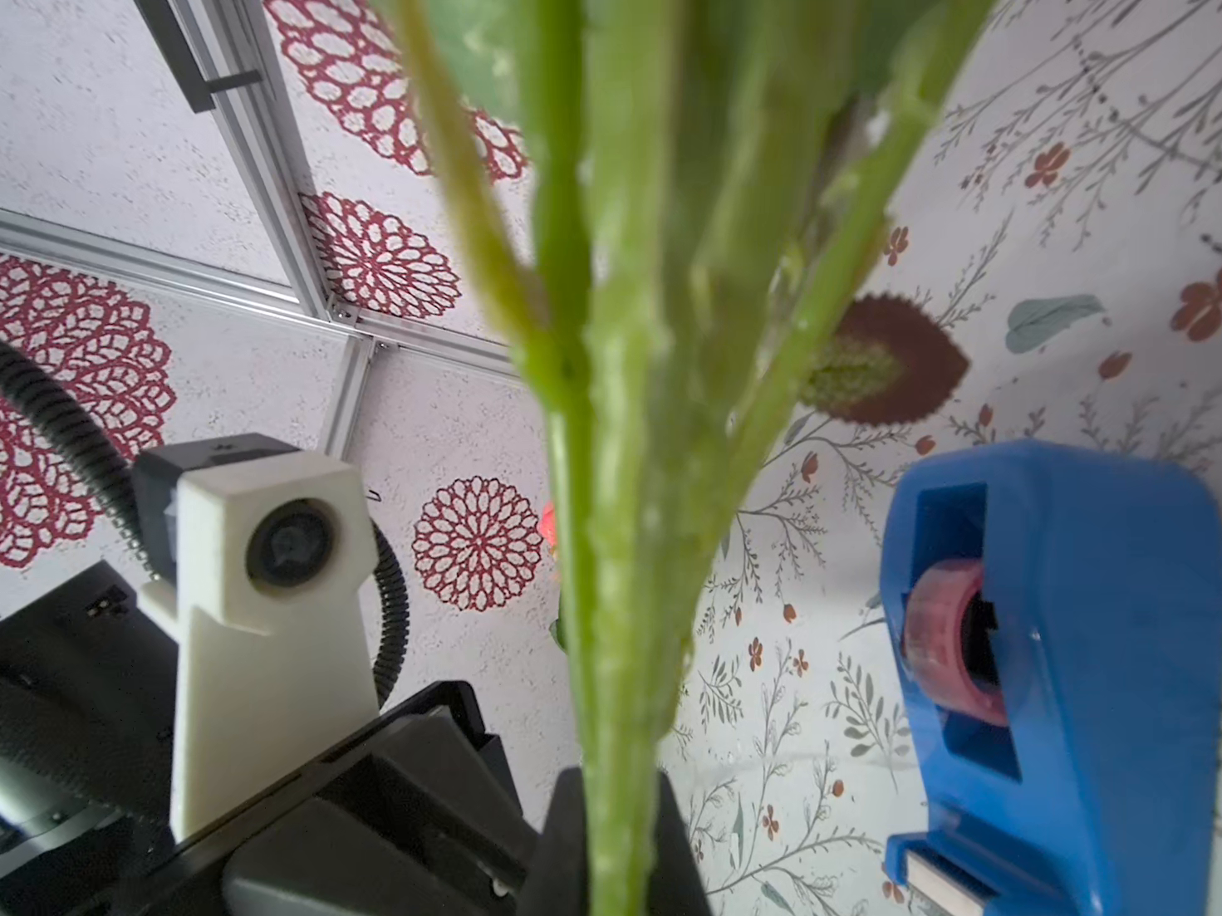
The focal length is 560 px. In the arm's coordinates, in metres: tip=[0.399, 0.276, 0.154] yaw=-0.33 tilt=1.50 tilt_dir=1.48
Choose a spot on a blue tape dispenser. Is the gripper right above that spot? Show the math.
Blue tape dispenser: at (1056, 555)
Going straight down, the gripper lands at: (1142, 878)
Offset right in the image: about 0.036 m, ignoring height (the point only appears left of the landing spot because of the viewpoint)
Offset up in the image: about 0.046 m
Image right, in the arm's axes = (cos(yaw), sin(yaw)) = (cos(-0.33), sin(-0.33)) = (0.946, -0.324)
Image up, in the arm's axes = (-sin(yaw), cos(yaw)) = (0.324, 0.946)
Move = offset right * image right + offset up * image up = 0.036 * (0.946, -0.324) + 0.046 * (0.324, 0.946) = (0.049, 0.032) m
New position = tip + move = (0.399, 0.276) + (0.049, 0.032) = (0.448, 0.308) m
Distance to move = sqrt(0.049^2 + 0.032^2) = 0.059 m
Lined up (within 0.02 m)? 0.059 >= 0.02, so no
